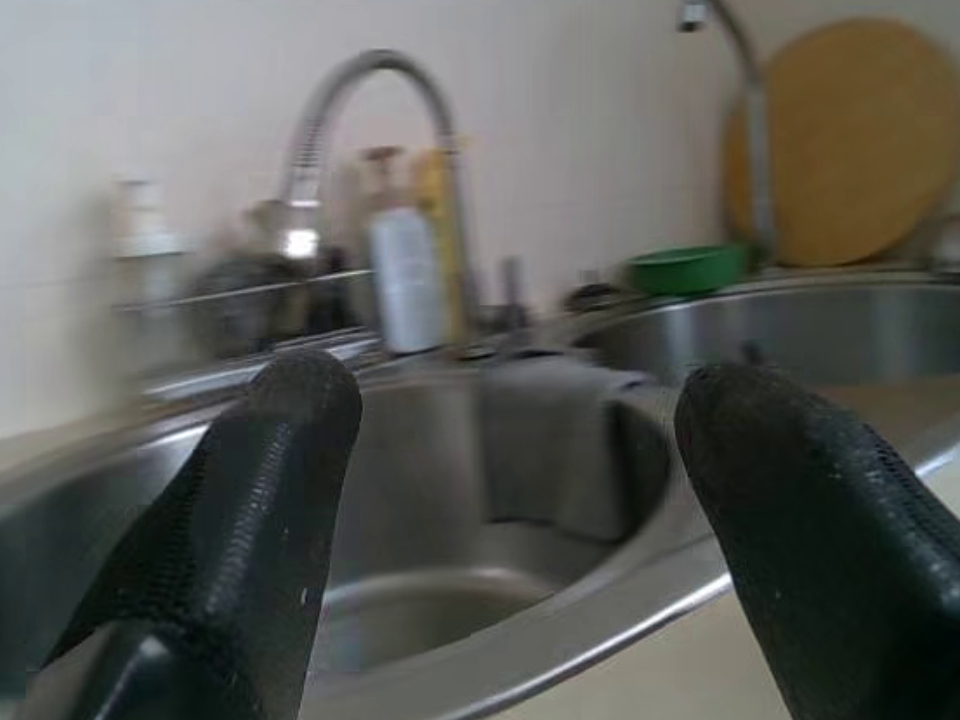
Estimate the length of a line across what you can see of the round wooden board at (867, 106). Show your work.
Actual size ≈ 29.3 cm
Edge pixels: (863, 17), (874, 256)
Size in the image = √((874 - 863)² + (256 - 17)²) = 239 px
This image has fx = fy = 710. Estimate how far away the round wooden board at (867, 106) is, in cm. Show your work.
Distance from the camera = focal length × actual size / size in the image = 710 × 29.3 / 239 = 87.0 cm
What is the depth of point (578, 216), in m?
0.83
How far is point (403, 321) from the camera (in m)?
0.65
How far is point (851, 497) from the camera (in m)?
0.07
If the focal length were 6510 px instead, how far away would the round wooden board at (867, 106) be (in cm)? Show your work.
Distance from the camera = focal length × actual size / size in the image = 6510 × 29.3 / 239 = 798.1 cm
